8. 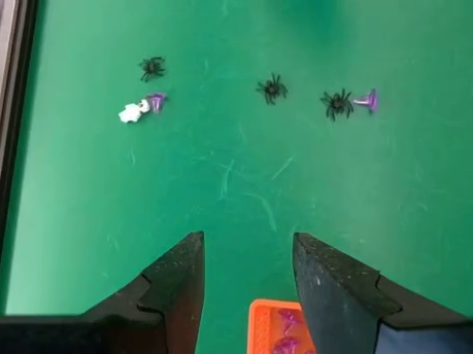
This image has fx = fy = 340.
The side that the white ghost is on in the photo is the left.
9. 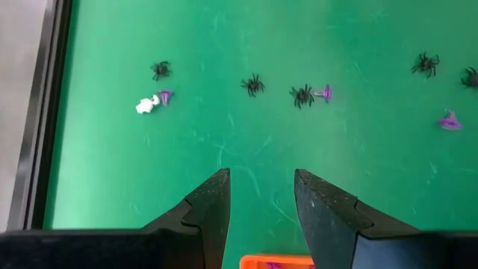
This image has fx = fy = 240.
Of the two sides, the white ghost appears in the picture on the left.
